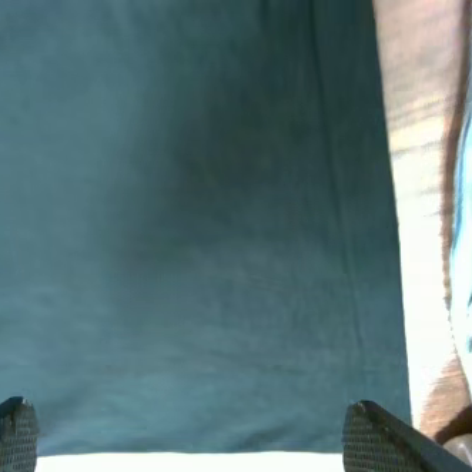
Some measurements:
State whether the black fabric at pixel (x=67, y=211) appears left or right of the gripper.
Hmm, left.

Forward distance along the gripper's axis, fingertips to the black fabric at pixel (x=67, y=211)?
Roughly 104 mm.

